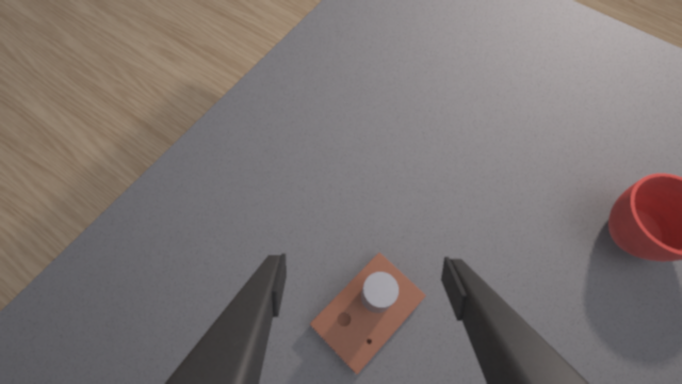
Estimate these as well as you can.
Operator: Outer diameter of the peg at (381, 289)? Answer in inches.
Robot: 1
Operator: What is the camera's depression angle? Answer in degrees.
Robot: 66
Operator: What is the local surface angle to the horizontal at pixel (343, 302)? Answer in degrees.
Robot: 0
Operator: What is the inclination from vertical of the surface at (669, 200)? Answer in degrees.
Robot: 12
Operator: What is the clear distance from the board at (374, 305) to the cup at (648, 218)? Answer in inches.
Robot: 8
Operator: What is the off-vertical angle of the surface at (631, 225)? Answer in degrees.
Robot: 1
